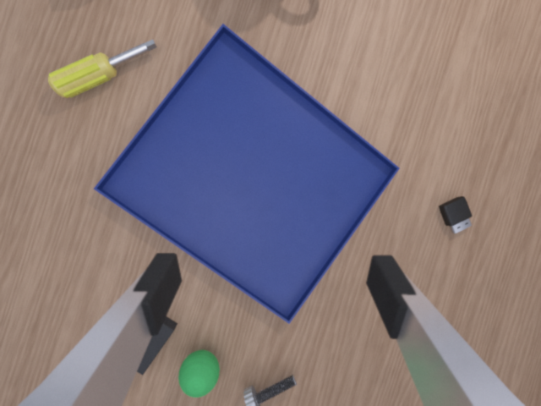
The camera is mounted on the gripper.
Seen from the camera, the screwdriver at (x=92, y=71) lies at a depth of 0.26 meters.
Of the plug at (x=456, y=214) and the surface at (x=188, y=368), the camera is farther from the plug at (x=456, y=214).
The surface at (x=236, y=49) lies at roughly 0.29 meters from the camera.
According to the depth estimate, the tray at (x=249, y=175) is 0.30 meters from the camera.
